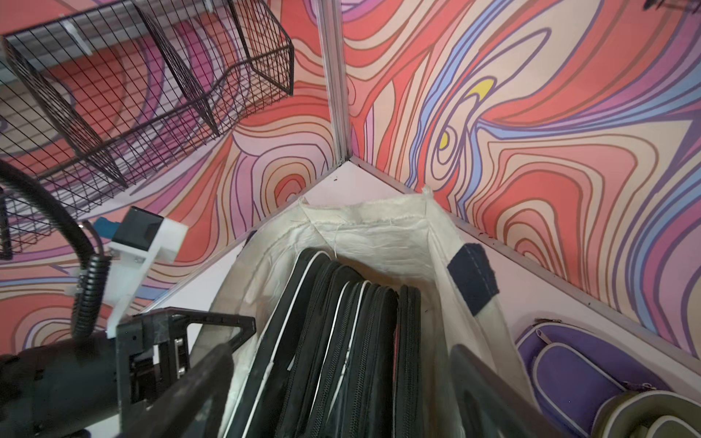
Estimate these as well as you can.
**Would turning the camera to the right make the purple zip paddle case @ (580, 370) drift toward the edge of the frame?**
No.

**To reach the purple zip paddle case @ (580, 370) from the image centre, should the gripper move towards or away from the image's left edge?**
Away from.

